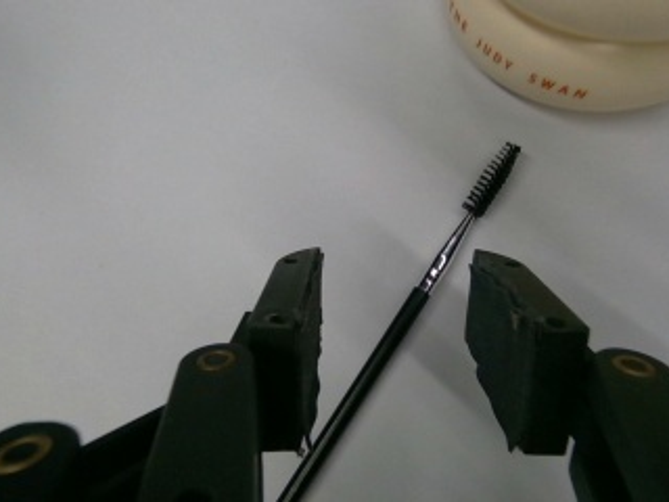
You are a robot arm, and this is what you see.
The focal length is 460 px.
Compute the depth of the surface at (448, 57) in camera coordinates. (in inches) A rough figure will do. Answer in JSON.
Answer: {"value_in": 6}
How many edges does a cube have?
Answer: Twelve edges
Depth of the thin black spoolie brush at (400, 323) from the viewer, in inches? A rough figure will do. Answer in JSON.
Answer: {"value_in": 6}
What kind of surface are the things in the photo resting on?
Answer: They are resting on a plain, pale white or grey surface.
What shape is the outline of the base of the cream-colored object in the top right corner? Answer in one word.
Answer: Round
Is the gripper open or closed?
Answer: It is open.
